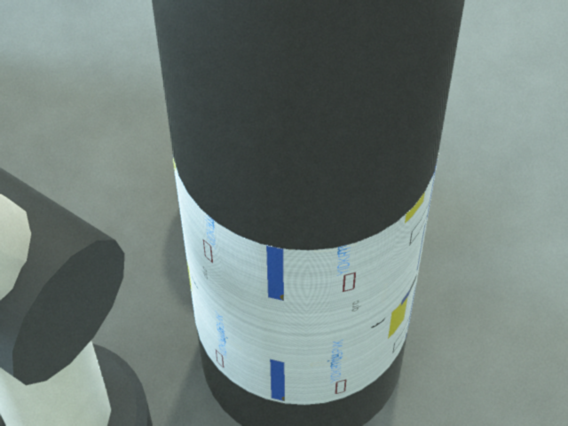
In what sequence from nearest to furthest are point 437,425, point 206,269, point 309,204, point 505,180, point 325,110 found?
point 325,110 < point 309,204 < point 206,269 < point 437,425 < point 505,180

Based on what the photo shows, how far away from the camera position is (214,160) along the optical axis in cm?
35.4

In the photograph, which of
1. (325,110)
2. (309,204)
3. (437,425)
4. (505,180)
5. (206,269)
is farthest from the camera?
(505,180)

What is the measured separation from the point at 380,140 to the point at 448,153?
10.10 inches

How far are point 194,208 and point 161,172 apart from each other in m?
0.195

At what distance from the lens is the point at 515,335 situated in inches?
21.07

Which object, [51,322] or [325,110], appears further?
[51,322]

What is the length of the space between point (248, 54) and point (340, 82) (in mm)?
25

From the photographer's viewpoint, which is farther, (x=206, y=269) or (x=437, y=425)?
(x=437, y=425)

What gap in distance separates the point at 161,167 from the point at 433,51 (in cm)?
28.2

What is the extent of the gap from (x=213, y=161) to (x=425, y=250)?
8.80 inches

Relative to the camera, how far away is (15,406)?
427mm

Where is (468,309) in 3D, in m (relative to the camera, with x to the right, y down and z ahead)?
(0.082, 0.043, 0.543)

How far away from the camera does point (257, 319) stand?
0.423 meters

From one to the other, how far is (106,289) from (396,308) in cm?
11.1

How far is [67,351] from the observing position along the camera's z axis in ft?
1.268

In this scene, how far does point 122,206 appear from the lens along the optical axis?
57.4 cm

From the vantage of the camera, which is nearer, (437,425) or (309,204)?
(309,204)

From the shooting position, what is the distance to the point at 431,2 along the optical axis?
0.317 m

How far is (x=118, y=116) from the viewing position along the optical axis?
0.603m

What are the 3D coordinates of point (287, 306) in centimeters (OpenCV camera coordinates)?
(0.1, 3.1, 40.9)

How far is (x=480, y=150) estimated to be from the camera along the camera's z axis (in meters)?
0.590

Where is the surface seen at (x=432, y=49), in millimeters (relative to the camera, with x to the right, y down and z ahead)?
(39, -43, 321)
